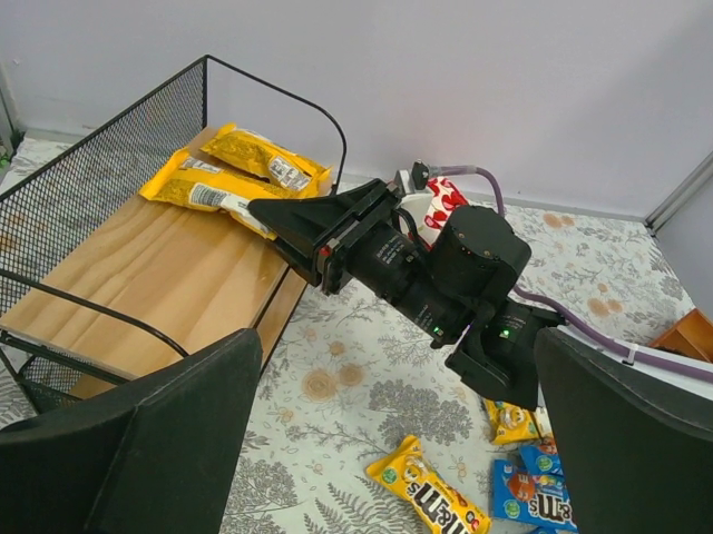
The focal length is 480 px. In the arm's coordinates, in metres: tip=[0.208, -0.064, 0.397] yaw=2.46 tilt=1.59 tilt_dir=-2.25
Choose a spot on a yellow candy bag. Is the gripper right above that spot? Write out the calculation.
Yellow candy bag: pixel (240, 147)
Spot straight below the gripper: below the picture
Offset right in the picture ≈ -0.107 m
Offset up in the picture ≈ 0.319 m
Picture right, in the arm's axes = (cos(yaw), sin(yaw)) = (cos(2.46), sin(2.46)) = (-0.777, 0.630)
Picture up, in the arm's axes = (-sin(yaw), cos(yaw)) = (-0.630, -0.777)
Move = offset right × picture right + offset up × picture up = -0.107 × (-0.777, 0.630) + 0.319 × (-0.630, -0.777) = (-0.118, -0.315) m
New position = tip + move = (0.208, -0.064) + (-0.118, -0.315) = (0.090, -0.379) m
Length of the move = √((-0.118)² + (-0.315)²) = 0.336 m
Lined up (within 0.02 m)? 0.336 ≥ 0.02, so no
